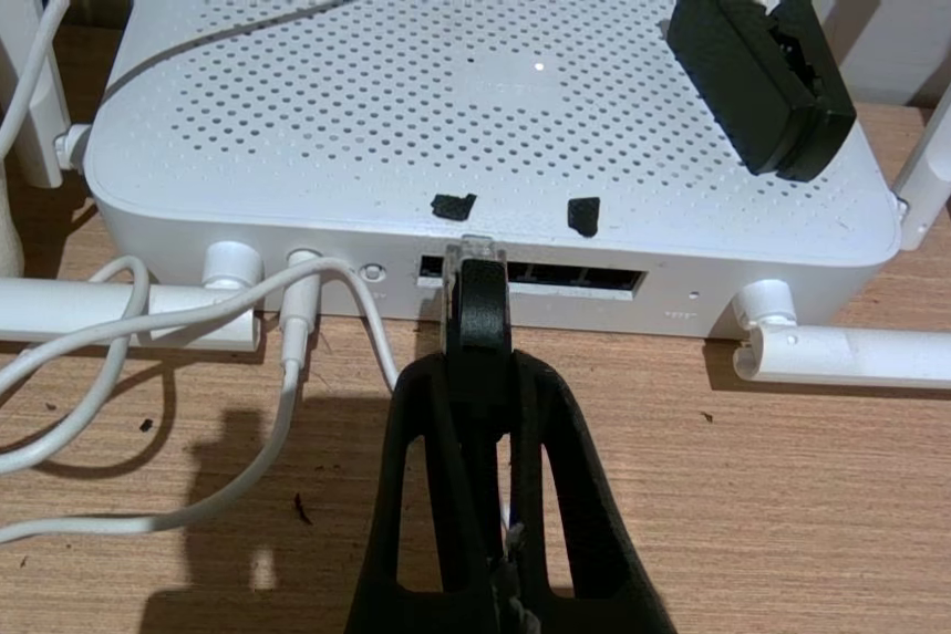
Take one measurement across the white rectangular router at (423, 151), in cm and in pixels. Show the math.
True size ≈ 19.7 cm
Edges: (90, 130), (883, 181)
Size in pixels = √((883 - 90)² + (181 - 130)²) = 795 px
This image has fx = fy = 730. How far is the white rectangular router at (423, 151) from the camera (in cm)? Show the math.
Depth = focal length · true size / size in pixels = 730 · 19.7 / 795 = 18.1 cm
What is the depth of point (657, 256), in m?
0.168
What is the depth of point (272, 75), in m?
0.180
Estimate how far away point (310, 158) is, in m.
0.168
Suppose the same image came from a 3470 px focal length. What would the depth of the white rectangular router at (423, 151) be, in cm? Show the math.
Depth = focal length · true size / size in pixels = 3470 · 19.7 / 795 = 86.0 cm
